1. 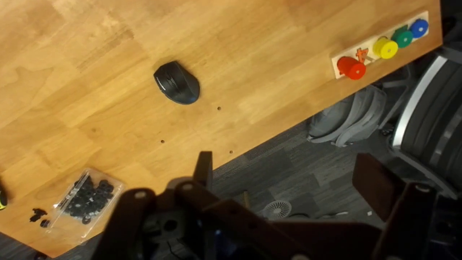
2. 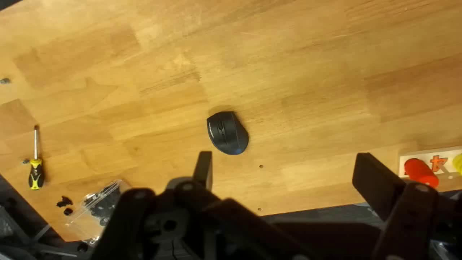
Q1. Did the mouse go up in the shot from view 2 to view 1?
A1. Yes

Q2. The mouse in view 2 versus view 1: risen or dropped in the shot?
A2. Dropped

